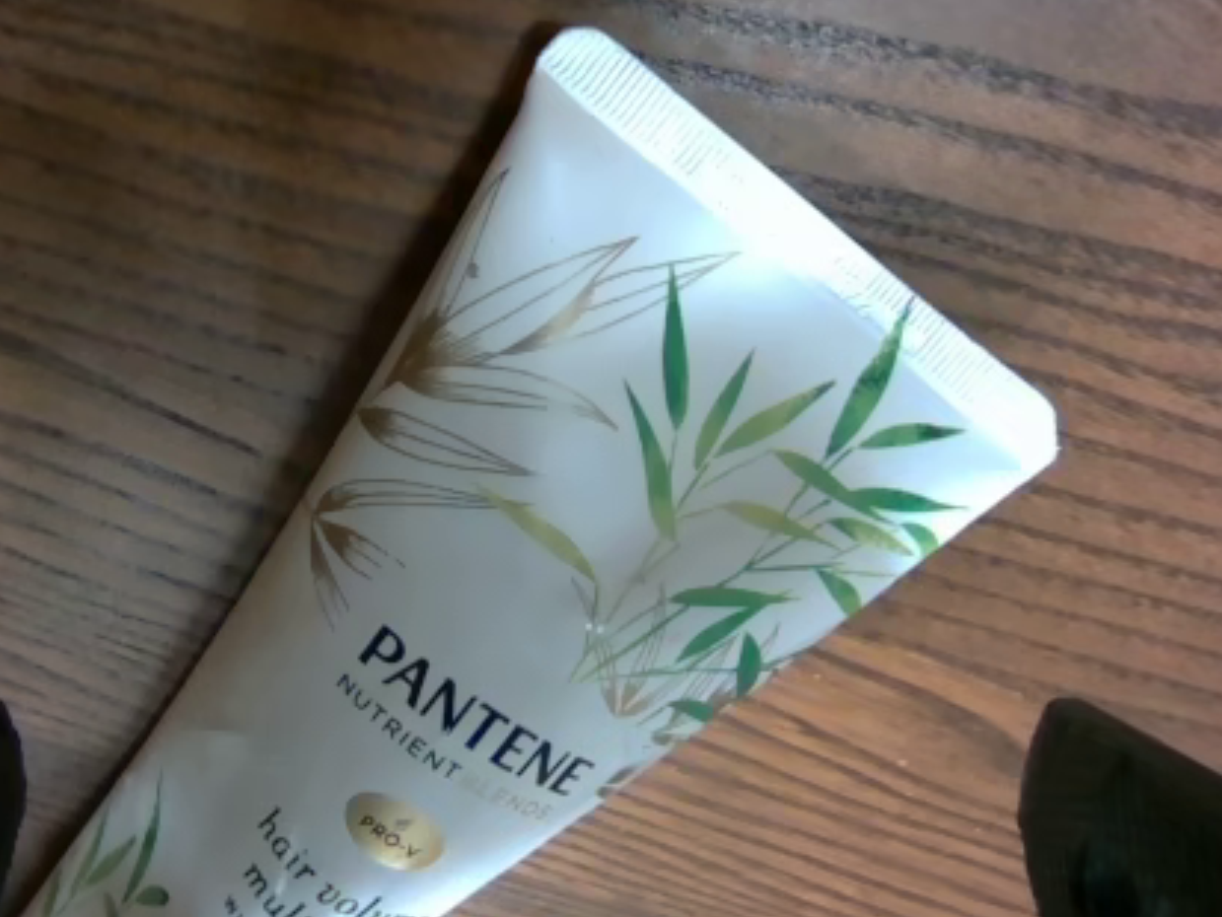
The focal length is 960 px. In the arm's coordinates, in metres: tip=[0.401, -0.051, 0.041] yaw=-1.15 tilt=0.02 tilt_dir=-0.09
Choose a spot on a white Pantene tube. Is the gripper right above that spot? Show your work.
White Pantene tube: at (682, 430)
Where the gripper would land: (493, 656)
Gap right in the image ≈ 0.021 m
Gap up in the image ≈ 0.022 m
Image right, in the arm's axes = (cos(yaw), sin(yaw)) = (cos(-1.15), sin(-1.15)) = (0.408, -0.913)
Image up, in the arm's axes = (-sin(yaw), cos(yaw)) = (0.913, 0.408)
Move = gap right × image right + gap up × image up = 0.021 × (0.408, -0.913) + 0.022 × (0.913, 0.408) = (0.029, -0.010) m
New position = tip + move = (0.401, -0.051) + (0.029, -0.010) = (0.430, -0.061) m
Distance to move = √(0.029² + (-0.010)²) = 0.031 m
Lined up (within 0.02 m)? 0.031 ≥ 0.02, so no
